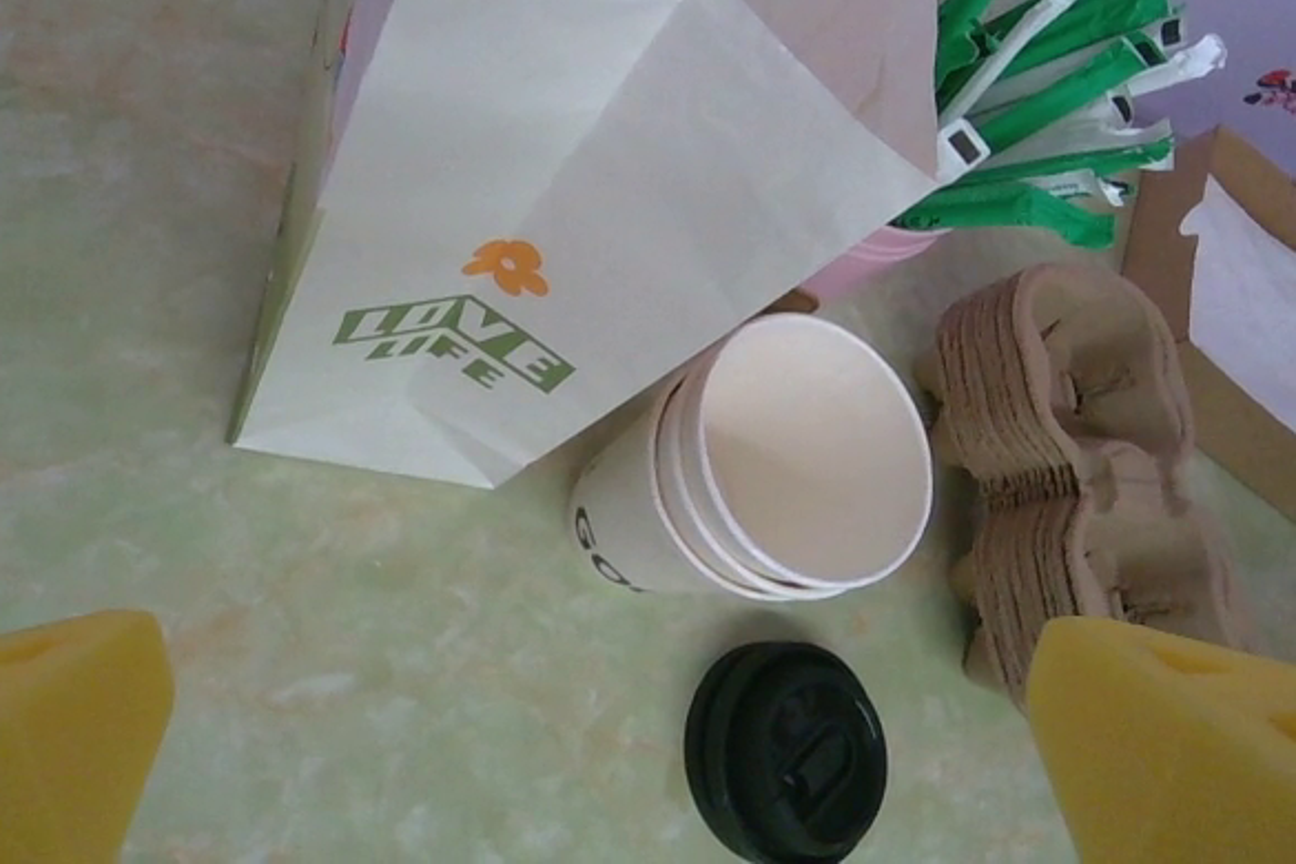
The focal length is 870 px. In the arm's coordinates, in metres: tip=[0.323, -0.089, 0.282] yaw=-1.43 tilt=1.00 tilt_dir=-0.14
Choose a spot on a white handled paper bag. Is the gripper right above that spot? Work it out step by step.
White handled paper bag: pixel (628, 94)
Where the gripper would land: (313, 688)
Error right in the image ≈ 0.018 m
Error up in the image ≈ 0.100 m
Image right, in the arm's axes = (cos(yaw), sin(yaw)) = (cos(-1.43), sin(-1.43)) = (0.140, -0.990)
Image up, in the arm's axes = (-sin(yaw), cos(yaw)) = (0.990, 0.140)
Move = error right × image right + error up × image up = 0.018 × (0.140, -0.990) + 0.100 × (0.990, 0.140) = (0.102, -0.004) m
New position = tip + move = (0.323, -0.089) + (0.102, -0.004) = (0.425, -0.093) m
Distance to move = √(0.102² + (-0.004)²) = 0.102 m
Lined up (within 0.02 m)? 0.102 ≥ 0.02, so no
